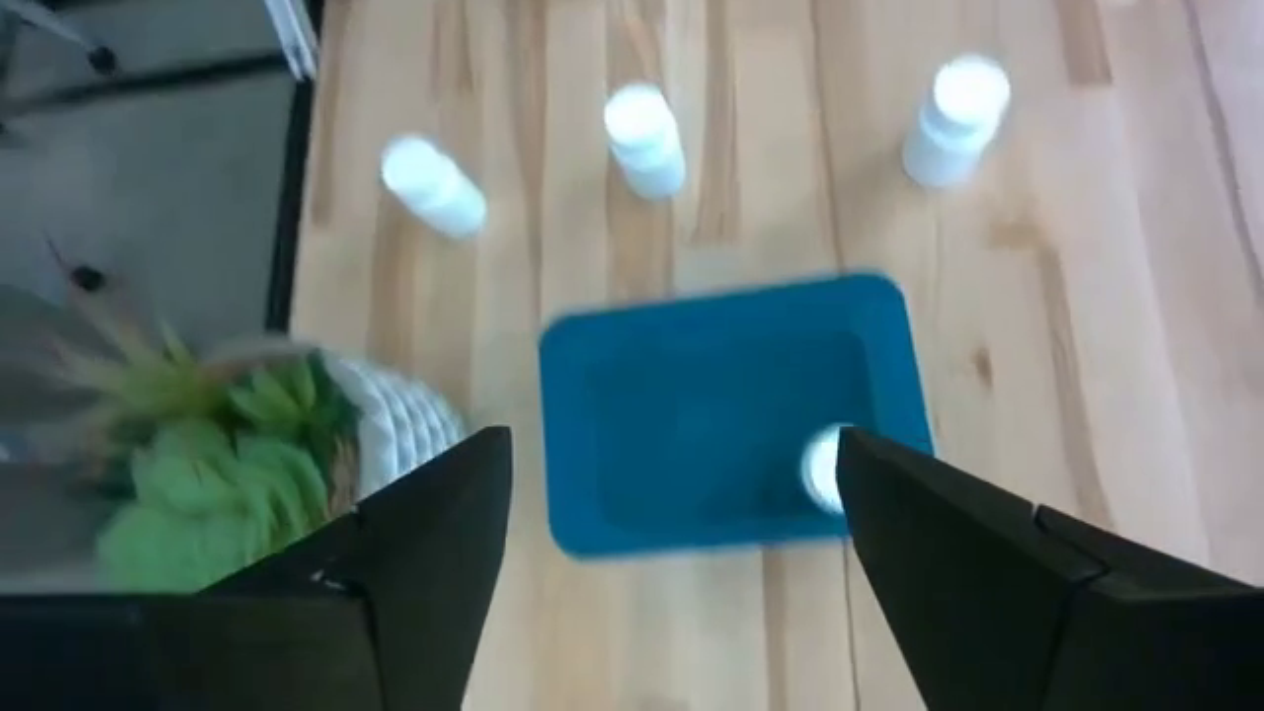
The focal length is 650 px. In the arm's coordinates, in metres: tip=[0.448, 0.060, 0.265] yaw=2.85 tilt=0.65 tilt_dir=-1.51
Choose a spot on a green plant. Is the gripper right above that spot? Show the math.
Green plant: at (188, 465)
Going straight down, the gripper lands at: (766, 496)
Error right in the image ≈ -0.219 m
Error up in the image ≈ 0.007 m
Image right, in the arm's axes = (cos(yaw), sin(yaw)) = (cos(2.85), sin(2.85)) = (-0.958, 0.287)
Image up, in the arm's axes = (-sin(yaw), cos(yaw)) = (-0.287, -0.958)
Move = error right * image right + error up * image up = -0.219 * (-0.958, 0.287) + 0.007 * (-0.287, -0.958) = (0.208, -0.070) m
Target = tip + move = (0.448, 0.060) + (0.208, -0.070) = (0.656, -0.010) m
Distance to move = sqrt(0.208^2 + (-0.070)^2) = 0.219 m
Lined up (within 0.02 m)? 0.219 >= 0.02, so no
